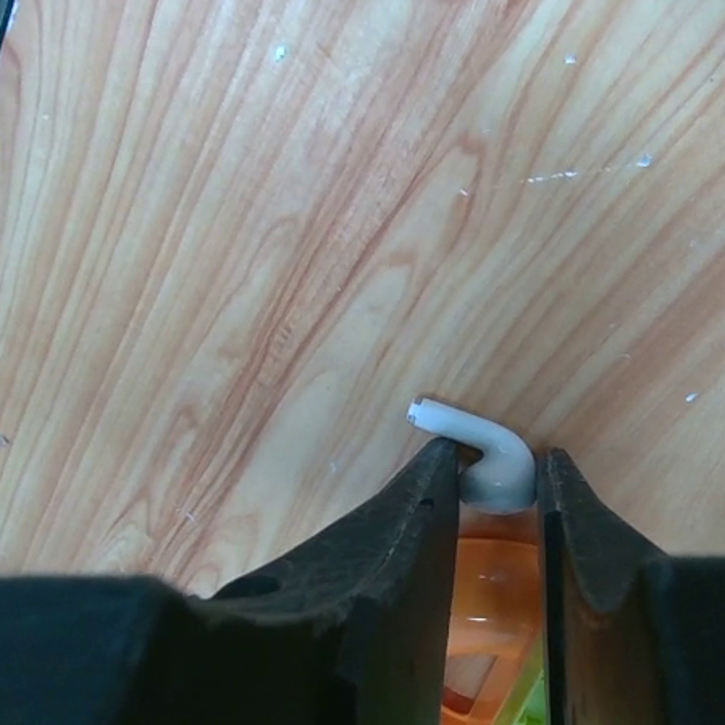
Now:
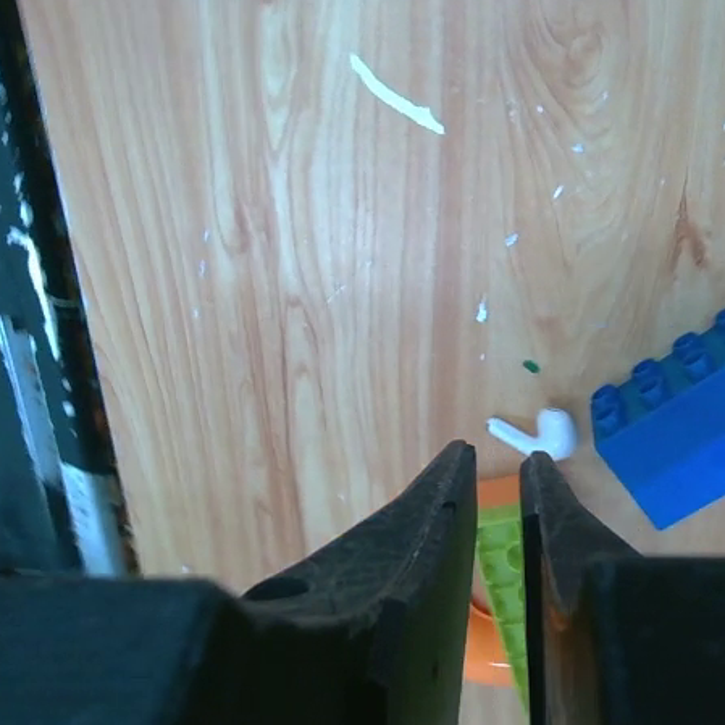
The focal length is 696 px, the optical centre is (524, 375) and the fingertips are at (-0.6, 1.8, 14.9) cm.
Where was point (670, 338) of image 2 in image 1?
out of view
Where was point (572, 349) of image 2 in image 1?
out of view
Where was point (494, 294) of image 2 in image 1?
out of view
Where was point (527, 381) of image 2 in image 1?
[722, 461]
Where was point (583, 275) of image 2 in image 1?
out of view
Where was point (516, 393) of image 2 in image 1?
[694, 467]
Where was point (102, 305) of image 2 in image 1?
out of view
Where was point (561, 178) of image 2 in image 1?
out of view
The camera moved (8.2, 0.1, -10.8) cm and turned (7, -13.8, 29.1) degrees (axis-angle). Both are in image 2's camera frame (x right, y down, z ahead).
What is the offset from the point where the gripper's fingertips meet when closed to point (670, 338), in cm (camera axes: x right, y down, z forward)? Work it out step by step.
Match in image 1: out of view, so can't triangulate
Depth by eye ≈ 23.3 cm
Right of the camera = (x - centre x) * depth / focal length = (670 - 524) * 23.3 / 696 = 4.9 cm
Down from the camera = (y - centre y) * depth / focal length = (338 - 375) * 23.3 / 696 = -1.2 cm
From the fingertips = (right, down, depth) - fingertips = (4.9, -1.2, 23.3) - (-0.6, 1.8, 14.9) = (5.5, -3.0, 8.4) cm
Between the fingers? no
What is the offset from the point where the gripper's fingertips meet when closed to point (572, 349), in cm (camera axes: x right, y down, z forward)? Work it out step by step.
Match in image 1: out of view, so can't triangulate
Depth by eye ≈ 23.6 cm
Right of the camera = (x - centre x) * depth / focal length = (572 - 524) * 23.6 / 696 = 1.6 cm
Down from the camera = (y - centre y) * depth / focal length = (349 - 375) * 23.6 / 696 = -0.9 cm
From the fingertips = (right, down, depth) - fingertips = (1.6, -0.9, 23.6) - (-0.6, 1.8, 14.9) = (2.2, -2.7, 8.7) cm
Between the fingers? no
